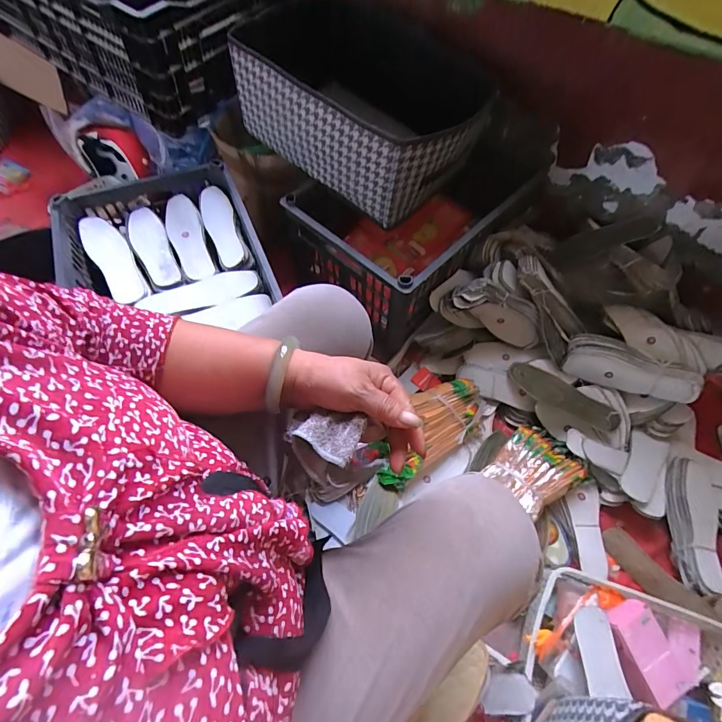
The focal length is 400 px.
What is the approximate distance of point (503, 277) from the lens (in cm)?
81.3

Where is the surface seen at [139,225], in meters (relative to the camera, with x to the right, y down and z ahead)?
(-0.483, -0.295, 0.882)

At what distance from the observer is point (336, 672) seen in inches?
12.12

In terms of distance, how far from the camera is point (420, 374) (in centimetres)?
89.4

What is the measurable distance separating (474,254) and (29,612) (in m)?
0.85

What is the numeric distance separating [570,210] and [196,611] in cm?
106.6

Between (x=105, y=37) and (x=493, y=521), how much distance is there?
3.734 ft

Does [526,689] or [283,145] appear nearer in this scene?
[526,689]

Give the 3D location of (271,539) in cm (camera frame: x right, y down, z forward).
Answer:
(-6.1, 12.1, 27.4)

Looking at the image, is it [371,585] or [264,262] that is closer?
[371,585]

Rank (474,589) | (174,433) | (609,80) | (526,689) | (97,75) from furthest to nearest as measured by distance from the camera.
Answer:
(97,75) > (609,80) > (526,689) > (474,589) > (174,433)

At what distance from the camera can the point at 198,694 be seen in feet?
0.59

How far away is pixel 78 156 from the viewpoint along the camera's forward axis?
120.6cm

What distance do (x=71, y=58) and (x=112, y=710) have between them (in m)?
1.32

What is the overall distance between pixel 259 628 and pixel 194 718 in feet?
0.28

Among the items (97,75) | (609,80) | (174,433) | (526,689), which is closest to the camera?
(174,433)

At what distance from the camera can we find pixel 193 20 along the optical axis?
2.767 ft

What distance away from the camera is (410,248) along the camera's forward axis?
102.1cm

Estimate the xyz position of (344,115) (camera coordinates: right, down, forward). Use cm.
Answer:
(-2.7, -39.8, 65.4)

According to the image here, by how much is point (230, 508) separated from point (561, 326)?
814 mm

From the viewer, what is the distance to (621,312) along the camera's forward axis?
2.951 feet

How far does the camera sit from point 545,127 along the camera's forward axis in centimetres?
85.4

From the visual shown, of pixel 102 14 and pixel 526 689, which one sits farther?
pixel 102 14
